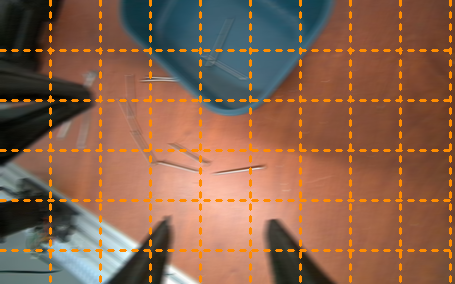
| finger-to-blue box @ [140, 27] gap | 10.8 inches. |
